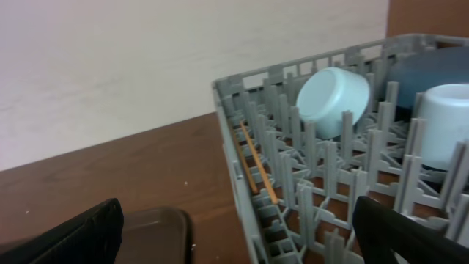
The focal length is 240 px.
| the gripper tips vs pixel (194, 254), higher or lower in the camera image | higher |
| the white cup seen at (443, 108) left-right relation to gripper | right |
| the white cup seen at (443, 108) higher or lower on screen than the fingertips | higher |
